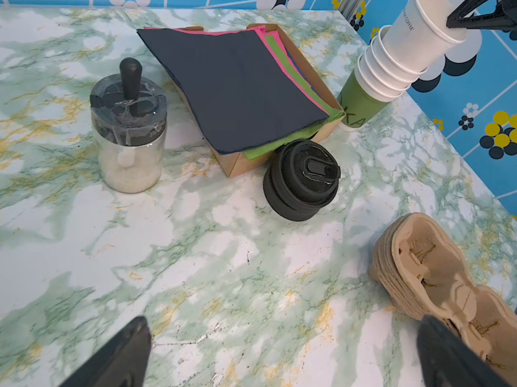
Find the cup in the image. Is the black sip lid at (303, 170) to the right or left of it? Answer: Left
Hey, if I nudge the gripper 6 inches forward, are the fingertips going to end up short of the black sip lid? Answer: Yes
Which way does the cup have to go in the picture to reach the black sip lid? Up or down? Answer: Down
